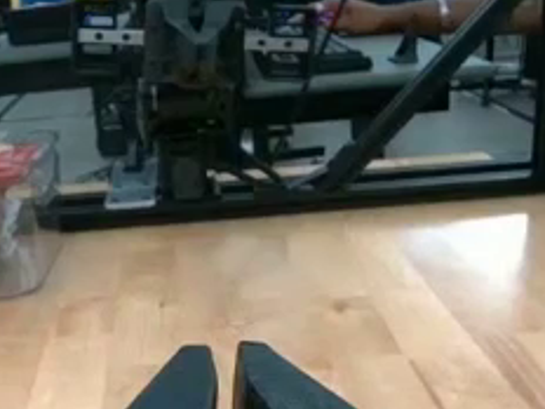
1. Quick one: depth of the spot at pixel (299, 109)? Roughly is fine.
about 108 centimetres
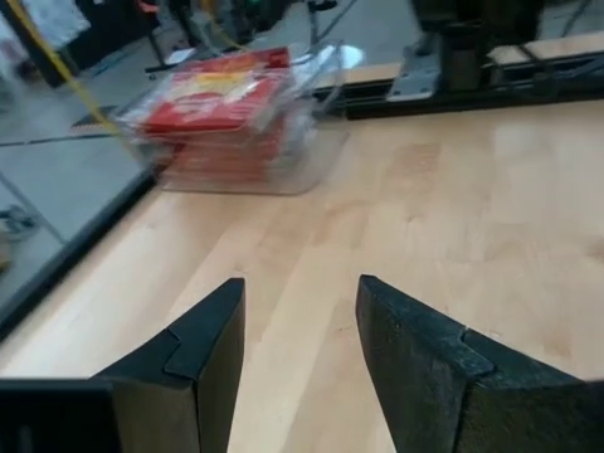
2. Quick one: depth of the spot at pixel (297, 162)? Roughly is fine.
about 46 centimetres
